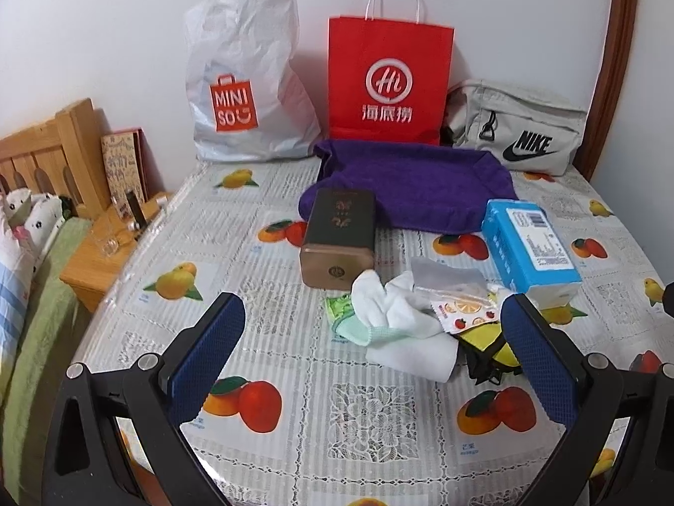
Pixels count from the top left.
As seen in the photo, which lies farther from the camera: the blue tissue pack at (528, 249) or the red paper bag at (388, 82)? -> the red paper bag
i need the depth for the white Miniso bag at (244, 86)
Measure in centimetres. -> 43.9 centimetres or so.
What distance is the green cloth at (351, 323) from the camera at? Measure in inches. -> The camera is 10.6 inches from the green cloth at (351, 323).
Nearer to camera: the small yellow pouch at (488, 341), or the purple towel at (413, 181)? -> The closer one is the small yellow pouch.
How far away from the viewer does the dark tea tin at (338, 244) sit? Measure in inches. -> Estimated at 12.6 inches.
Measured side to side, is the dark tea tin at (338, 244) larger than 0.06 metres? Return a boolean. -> True
